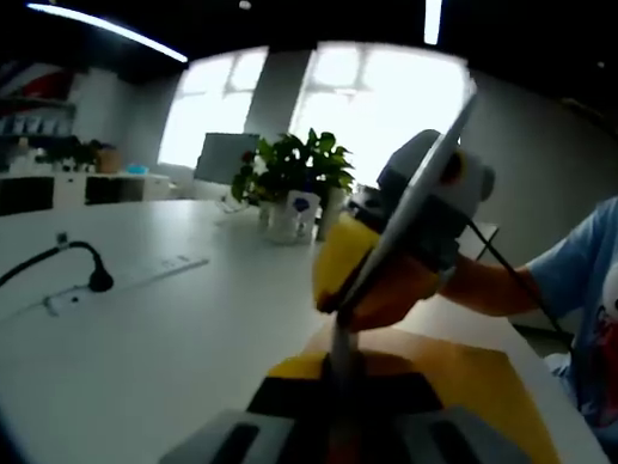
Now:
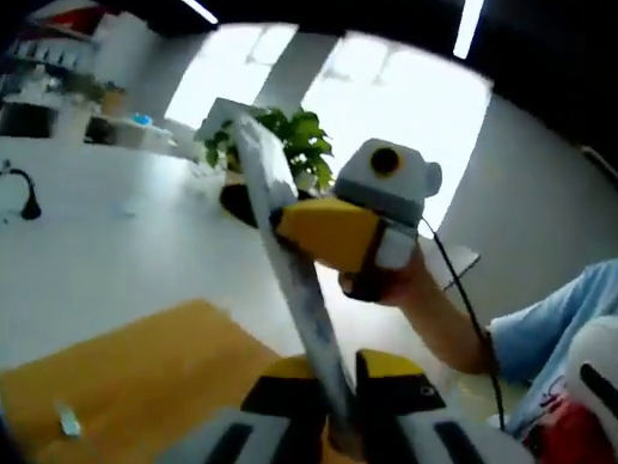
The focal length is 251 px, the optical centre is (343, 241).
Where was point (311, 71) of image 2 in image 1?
[293, 88]
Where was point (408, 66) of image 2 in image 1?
[385, 64]
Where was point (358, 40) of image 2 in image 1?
[331, 49]
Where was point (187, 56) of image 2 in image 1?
[165, 100]
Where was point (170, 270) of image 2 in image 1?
[276, 300]
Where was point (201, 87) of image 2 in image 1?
[188, 127]
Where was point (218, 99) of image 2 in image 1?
[208, 135]
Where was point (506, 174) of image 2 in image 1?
[500, 146]
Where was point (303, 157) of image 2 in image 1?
[325, 175]
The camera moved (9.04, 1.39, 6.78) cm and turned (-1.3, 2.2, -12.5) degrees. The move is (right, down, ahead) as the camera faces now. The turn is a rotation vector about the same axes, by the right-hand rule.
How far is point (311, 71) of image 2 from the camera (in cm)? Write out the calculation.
Same point in image 1: (293, 88)
Lens distortion: too large to triangulate
Depth: about 236.1 cm
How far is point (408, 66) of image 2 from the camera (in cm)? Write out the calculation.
Same point in image 1: (385, 64)
Lens distortion: too large to triangulate
Depth: about 218.5 cm
